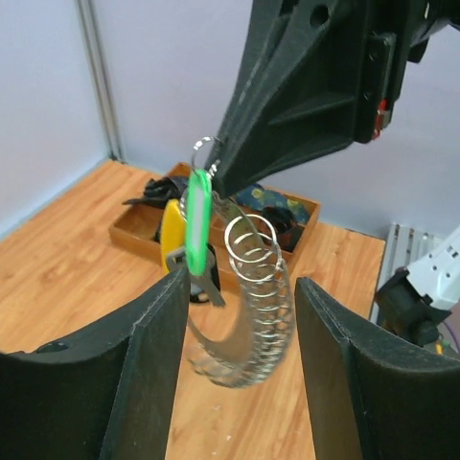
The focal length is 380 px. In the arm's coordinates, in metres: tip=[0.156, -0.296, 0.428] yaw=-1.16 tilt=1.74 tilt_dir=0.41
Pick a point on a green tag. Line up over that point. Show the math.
Green tag: pixel (199, 222)
Going straight down, the gripper lands: below the picture
Offset right in the picture ≈ -0.018 m
Offset up in the picture ≈ 0.022 m
Picture right, in the arm's axes = (cos(yaw), sin(yaw)) = (cos(-1.16), sin(-1.16)) = (0.399, -0.917)
Picture up, in the arm's axes = (-sin(yaw), cos(yaw)) = (0.917, 0.399)
Move = offset right × picture right + offset up × picture up = -0.018 × (0.399, -0.917) + 0.022 × (0.917, 0.399) = (0.013, 0.025) m
Goal = tip + move = (0.156, -0.296) + (0.013, 0.025) = (0.169, -0.271) m
Distance to move = √(0.013² + 0.025²) = 0.028 m
Lined up already (within 0.02 m)? 0.028 ≥ 0.02, so no
